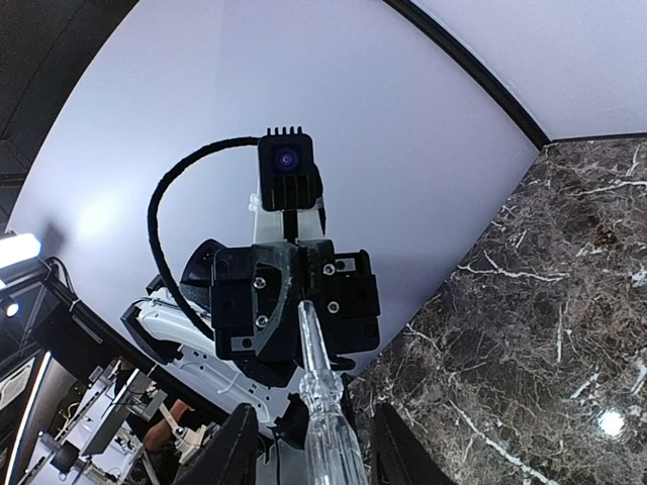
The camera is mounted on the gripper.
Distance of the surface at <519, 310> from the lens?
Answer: 17.2 in
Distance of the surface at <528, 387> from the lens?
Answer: 13.3 in
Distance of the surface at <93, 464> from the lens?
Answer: 95.1 in
